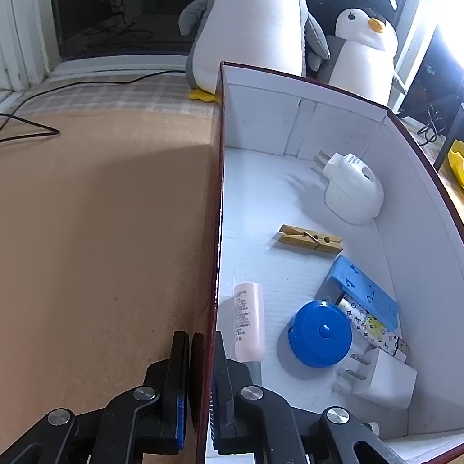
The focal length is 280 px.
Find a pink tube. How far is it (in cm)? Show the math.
Pixel: (249, 316)
Edge pixels: (233, 322), (264, 322)
Size in pixels = 264 - 233 = 31 px
Physical size ≈ 2.0 cm
Distance from the camera = focal length × physical size / size in pixels = 280 × 2.0 / 31 = 18.1 cm
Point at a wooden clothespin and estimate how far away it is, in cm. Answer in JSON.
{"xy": [310, 238], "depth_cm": 22.3}
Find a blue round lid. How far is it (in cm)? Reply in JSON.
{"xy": [321, 334], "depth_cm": 17.8}
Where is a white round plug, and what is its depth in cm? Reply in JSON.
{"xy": [354, 189], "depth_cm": 22.1}
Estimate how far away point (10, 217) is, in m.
0.230
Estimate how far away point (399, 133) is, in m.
0.198
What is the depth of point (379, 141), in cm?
23.8
